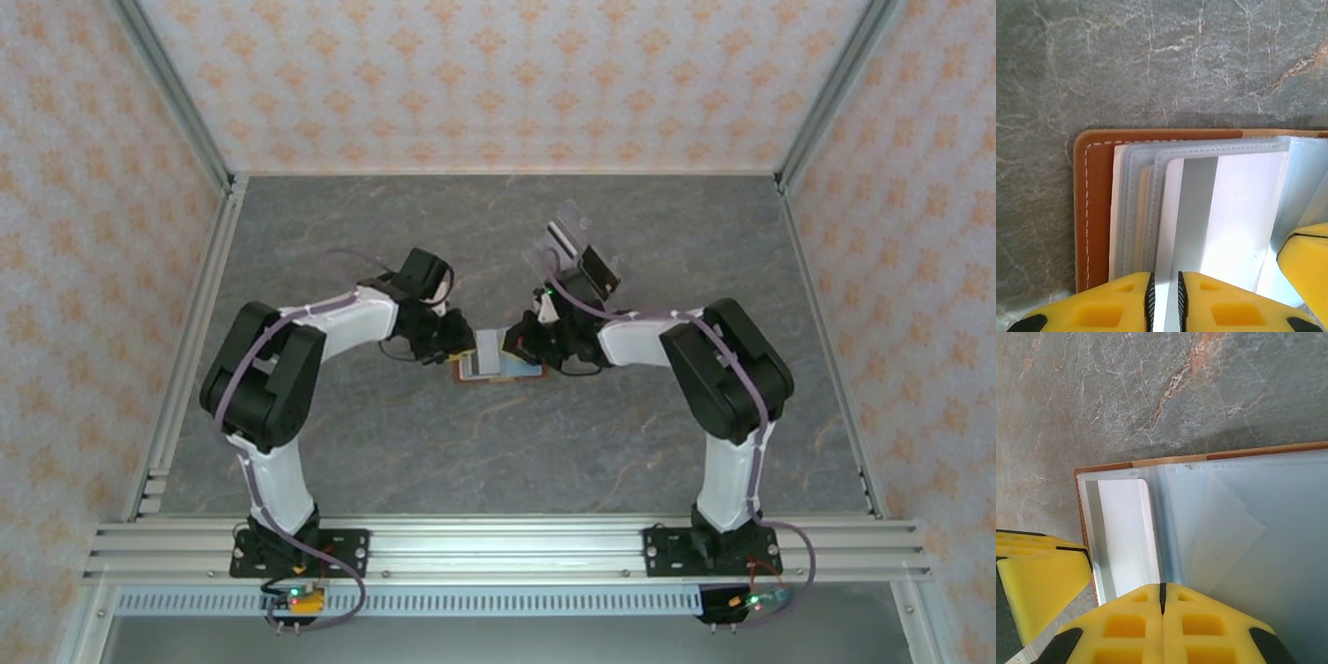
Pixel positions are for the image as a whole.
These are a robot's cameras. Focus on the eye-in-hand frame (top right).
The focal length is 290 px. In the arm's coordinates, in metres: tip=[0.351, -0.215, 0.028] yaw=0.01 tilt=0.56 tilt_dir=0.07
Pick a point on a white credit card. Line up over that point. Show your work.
White credit card: pixel (1225, 214)
Spot straight below the gripper: (1161, 279)
Gap right in the picture ≈ 0.027 m
Gap up in the picture ≈ 0.017 m
Picture right, in the arm's axes = (cos(yaw), sin(yaw)) = (cos(0.01), sin(0.01)) = (1.000, 0.010)
Picture up, in the arm's axes = (-sin(yaw), cos(yaw)) = (-0.010, 1.000)
Move = gap right * picture right + gap up * picture up = 0.027 * (1.000, 0.010) + 0.017 * (-0.010, 1.000) = (0.027, 0.017) m
New position = tip + move = (0.351, -0.215) + (0.027, 0.017) = (0.378, -0.198) m
Length of the move = sqrt(0.027^2 + 0.017^2) = 0.032 m
Lined up to begin with (within 0.02 m)? 0.032 >= 0.02, so no
